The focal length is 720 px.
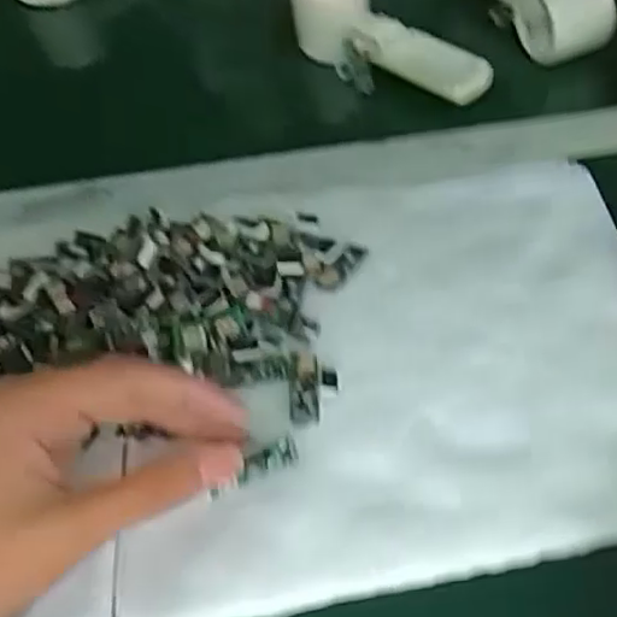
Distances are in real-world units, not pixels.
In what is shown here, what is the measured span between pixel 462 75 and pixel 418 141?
0.063 meters

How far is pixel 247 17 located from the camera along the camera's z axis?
2.522 feet

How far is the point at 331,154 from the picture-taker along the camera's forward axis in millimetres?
492

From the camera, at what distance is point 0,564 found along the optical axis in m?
0.258

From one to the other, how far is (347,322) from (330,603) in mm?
144

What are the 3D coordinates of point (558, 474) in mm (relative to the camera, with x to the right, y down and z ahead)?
(113, 75, 306)

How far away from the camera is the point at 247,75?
0.822 metres

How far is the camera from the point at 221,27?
787 millimetres

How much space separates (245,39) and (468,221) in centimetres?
46.0

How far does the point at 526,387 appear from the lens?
1.121 feet

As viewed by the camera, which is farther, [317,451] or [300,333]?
[300,333]

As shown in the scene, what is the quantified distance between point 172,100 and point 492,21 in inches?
14.94

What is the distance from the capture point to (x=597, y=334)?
35.3 cm

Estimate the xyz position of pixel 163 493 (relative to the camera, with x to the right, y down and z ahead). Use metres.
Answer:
(-0.051, 0.069, 0.283)

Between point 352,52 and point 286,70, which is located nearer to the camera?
point 352,52

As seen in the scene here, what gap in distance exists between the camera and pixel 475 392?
1.134ft

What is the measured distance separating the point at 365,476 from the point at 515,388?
8.7cm

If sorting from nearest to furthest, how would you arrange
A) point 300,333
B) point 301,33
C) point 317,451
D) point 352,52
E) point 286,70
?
1. point 317,451
2. point 300,333
3. point 352,52
4. point 301,33
5. point 286,70

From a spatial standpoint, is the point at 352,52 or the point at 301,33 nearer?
the point at 352,52

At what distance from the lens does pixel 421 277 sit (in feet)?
1.306

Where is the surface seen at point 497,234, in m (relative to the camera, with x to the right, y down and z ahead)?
(0.111, -0.043, 0.410)

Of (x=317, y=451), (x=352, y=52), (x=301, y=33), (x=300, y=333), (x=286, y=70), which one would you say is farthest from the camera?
(x=286, y=70)

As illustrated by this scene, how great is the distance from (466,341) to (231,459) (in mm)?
136
